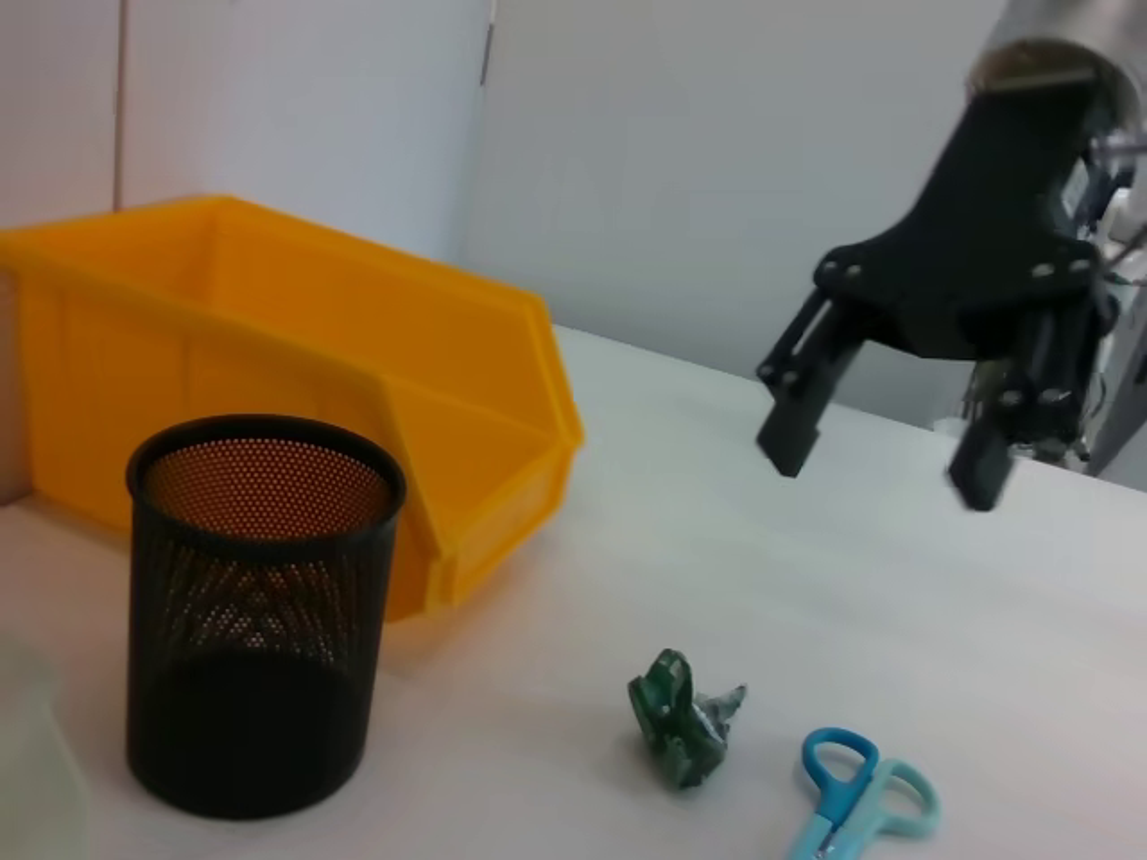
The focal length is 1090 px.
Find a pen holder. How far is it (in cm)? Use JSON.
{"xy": [260, 610], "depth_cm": 31.3}
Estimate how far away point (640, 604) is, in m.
0.501
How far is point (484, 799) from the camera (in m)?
0.371
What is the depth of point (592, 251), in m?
0.862
